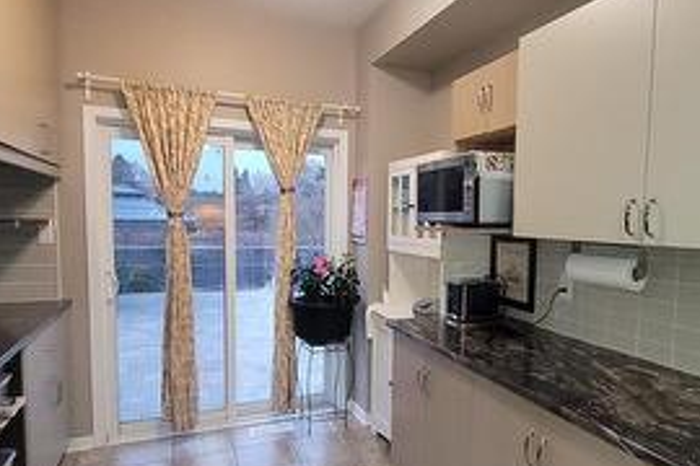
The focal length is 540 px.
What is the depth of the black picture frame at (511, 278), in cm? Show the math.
Endpoints: (515, 236), (513, 308)
True size: about 33.7 cm
Size in the image = sqrt((515 - 513)^2 + (308 - 236)^2) = 72 px
Depth = focal length * true size / size in the image = 540 * 33.7 / 72 = 252.8 cm
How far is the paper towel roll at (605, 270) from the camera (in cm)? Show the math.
Endpoints: (564, 270), (646, 276)
True size: about 29.2 cm
Size in the image = sqrt((646 - 564)^2 + (276 - 270)^2) = 82 px
Depth = focal length * true size / size in the image = 540 * 29.2 / 82 = 192.3 cm
